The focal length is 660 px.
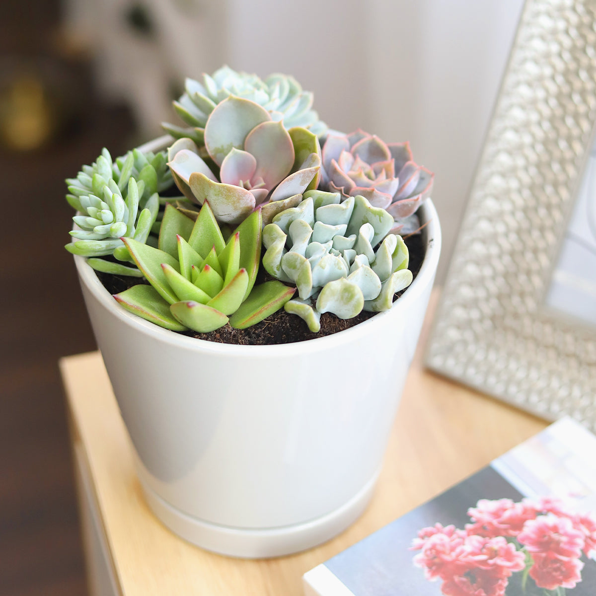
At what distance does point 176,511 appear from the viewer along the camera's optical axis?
0.47m

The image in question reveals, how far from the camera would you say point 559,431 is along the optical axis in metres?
0.52

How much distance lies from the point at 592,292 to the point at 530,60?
0.20 m

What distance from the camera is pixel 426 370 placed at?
0.65m

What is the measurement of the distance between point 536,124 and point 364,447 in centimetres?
30

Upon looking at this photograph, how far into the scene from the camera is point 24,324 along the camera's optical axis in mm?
1470

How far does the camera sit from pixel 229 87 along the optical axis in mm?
451

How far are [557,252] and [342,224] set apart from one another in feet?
0.87

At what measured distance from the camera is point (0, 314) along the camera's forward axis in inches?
58.3

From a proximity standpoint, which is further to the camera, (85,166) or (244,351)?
(85,166)

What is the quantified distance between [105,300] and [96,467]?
25 centimetres

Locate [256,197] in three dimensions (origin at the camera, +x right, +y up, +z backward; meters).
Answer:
(-0.03, 0.06, -0.40)

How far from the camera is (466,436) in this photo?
1.93 feet

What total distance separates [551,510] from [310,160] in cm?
30

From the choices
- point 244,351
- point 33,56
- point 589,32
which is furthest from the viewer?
point 33,56

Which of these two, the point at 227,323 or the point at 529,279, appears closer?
the point at 227,323

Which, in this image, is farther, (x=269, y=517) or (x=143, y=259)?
(x=269, y=517)

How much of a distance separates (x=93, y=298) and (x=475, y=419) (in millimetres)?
377

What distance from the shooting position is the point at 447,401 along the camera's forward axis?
24.3 inches

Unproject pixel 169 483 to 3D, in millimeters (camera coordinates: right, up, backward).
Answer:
(-89, -128, -451)

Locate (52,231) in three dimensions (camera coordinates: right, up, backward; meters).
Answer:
(-0.63, 0.17, -1.68)

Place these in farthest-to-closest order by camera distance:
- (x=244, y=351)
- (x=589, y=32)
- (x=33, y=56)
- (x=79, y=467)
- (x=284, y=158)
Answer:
(x=33, y=56) → (x=79, y=467) → (x=589, y=32) → (x=284, y=158) → (x=244, y=351)

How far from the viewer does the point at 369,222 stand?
1.26ft
